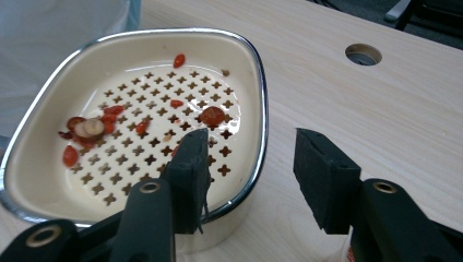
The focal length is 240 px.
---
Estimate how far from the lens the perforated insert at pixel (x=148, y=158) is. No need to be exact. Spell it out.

two hundred twenty-four millimetres

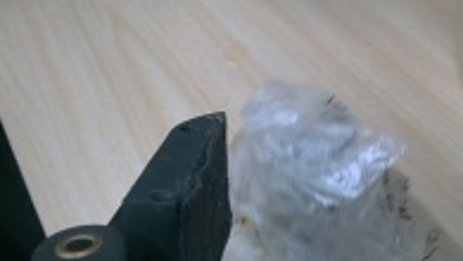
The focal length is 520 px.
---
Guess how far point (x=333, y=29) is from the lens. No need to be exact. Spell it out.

two hundred twenty-three millimetres

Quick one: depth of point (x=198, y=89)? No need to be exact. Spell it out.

two hundred twenty-four millimetres

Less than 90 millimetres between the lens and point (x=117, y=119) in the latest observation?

no

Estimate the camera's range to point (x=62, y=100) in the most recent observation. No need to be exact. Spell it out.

two hundred forty-two millimetres

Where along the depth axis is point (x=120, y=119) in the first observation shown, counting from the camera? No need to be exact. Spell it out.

two hundred forty-nine millimetres

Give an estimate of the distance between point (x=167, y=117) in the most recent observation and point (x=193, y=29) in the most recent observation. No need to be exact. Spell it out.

fifty millimetres

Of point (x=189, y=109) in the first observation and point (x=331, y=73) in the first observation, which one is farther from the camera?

point (x=331, y=73) in the first observation

